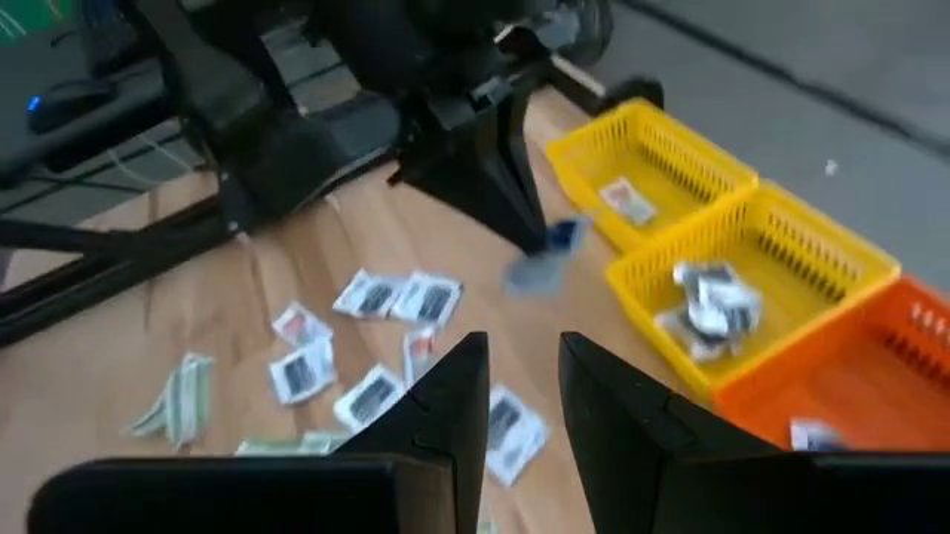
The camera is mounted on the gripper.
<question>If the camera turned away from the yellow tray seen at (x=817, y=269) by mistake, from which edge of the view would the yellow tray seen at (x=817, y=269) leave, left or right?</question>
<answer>right</answer>
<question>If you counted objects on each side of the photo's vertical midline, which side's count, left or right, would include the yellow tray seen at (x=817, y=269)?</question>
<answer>right</answer>
